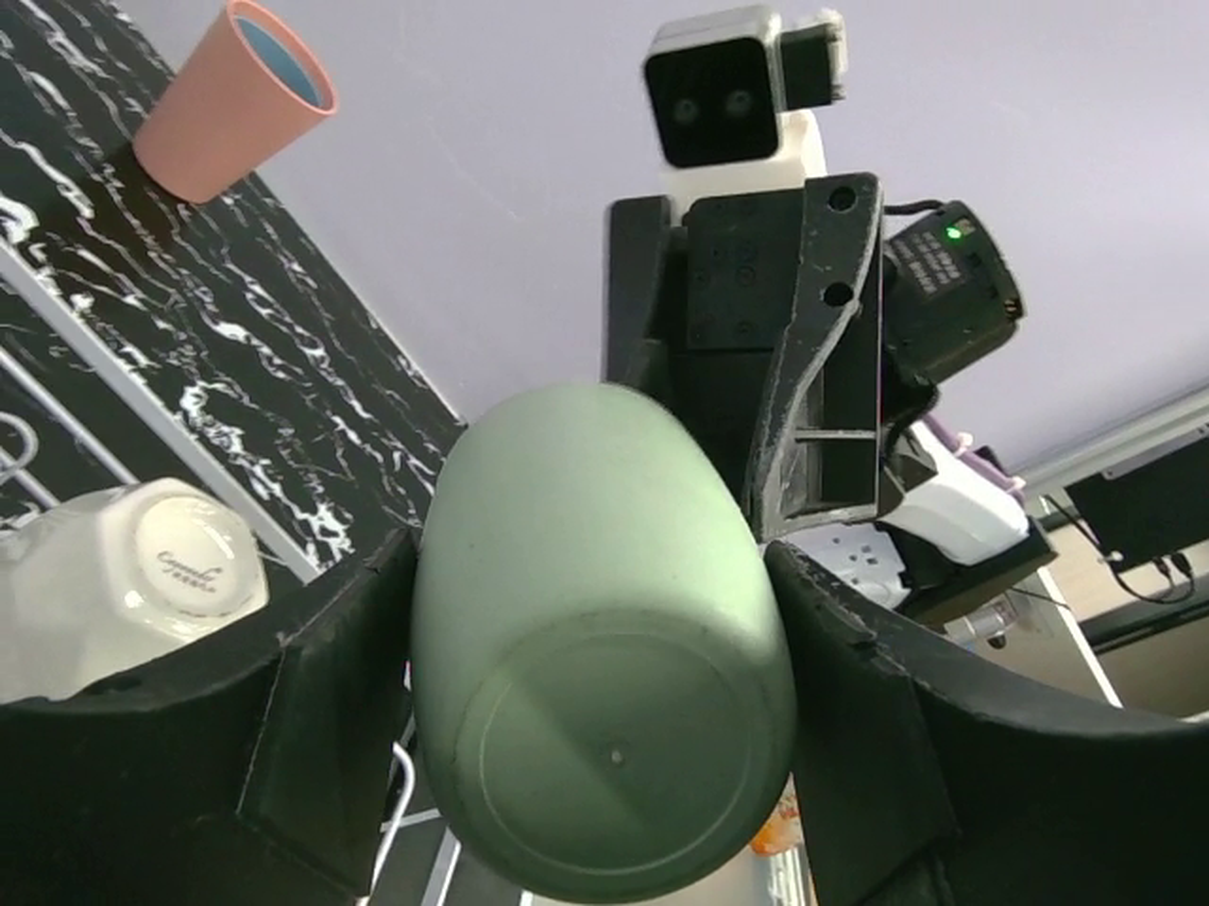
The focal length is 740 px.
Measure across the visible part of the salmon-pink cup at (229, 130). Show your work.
True size ≈ 14.4 cm
Edges: (183, 199), (295, 36)
Apparent size = sqrt((295 - 183)^2 + (199 - 36)^2) = 198 px
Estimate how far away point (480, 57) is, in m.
0.656
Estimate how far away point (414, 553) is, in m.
0.139
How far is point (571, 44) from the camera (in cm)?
64.7
